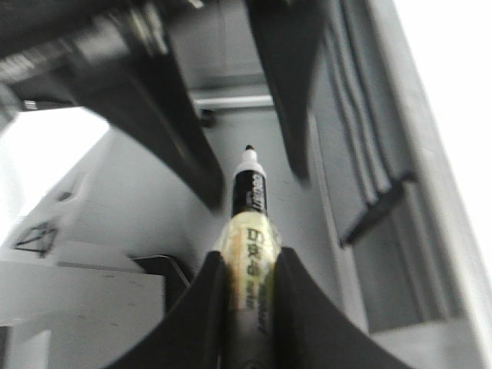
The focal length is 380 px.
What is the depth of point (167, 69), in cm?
10.8
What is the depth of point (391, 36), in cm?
33.8
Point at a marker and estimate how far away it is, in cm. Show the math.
Position in the image: (248, 245)
Endpoints: (223, 257), (276, 257)
Size in pixels = 276 - 223 = 53 px
Actual size ≈ 1.6 cm
Depth = focal length × actual size / size in pixels = 380 × 1.6 / 53 = 11.5 cm
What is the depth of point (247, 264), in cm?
10.6
